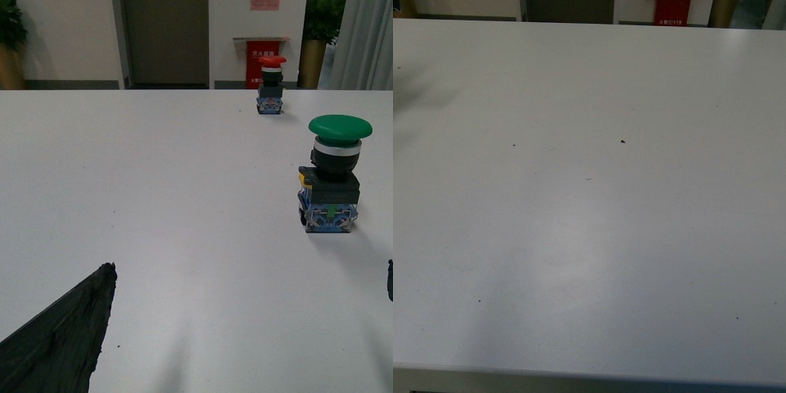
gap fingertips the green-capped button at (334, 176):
14.1 cm
